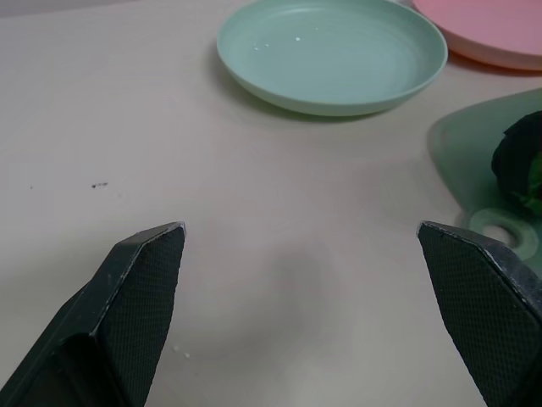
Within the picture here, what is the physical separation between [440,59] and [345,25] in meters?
0.108

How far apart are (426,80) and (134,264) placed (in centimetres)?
26.3

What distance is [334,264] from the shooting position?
16.9 cm

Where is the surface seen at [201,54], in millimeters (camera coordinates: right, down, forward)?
(-66, -141, 313)

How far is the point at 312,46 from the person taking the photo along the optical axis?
0.308 m

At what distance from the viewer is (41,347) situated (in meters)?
0.056

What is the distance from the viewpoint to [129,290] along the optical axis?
66 millimetres

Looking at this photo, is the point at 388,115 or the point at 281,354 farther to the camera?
the point at 388,115

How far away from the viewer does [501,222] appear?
0.184 metres

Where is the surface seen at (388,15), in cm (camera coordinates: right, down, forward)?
(11.4, -18.5, 32.3)

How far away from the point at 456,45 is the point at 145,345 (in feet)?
1.102

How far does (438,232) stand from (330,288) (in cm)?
7.8

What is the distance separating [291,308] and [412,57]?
0.829ft

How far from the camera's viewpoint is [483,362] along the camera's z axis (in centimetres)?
7.1

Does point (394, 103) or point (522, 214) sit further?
point (394, 103)

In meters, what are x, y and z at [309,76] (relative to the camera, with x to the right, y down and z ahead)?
(0.032, -0.107, 0.279)

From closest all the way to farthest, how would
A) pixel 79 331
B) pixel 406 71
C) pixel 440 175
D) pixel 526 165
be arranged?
pixel 79 331 → pixel 526 165 → pixel 440 175 → pixel 406 71

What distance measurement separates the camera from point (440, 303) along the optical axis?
90mm

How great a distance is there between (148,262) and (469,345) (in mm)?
76

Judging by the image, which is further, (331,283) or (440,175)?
(440,175)

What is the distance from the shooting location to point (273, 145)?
0.231m

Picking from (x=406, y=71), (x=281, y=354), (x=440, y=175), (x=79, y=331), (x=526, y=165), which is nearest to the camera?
(x=79, y=331)

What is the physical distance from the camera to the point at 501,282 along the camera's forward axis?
0.065 m
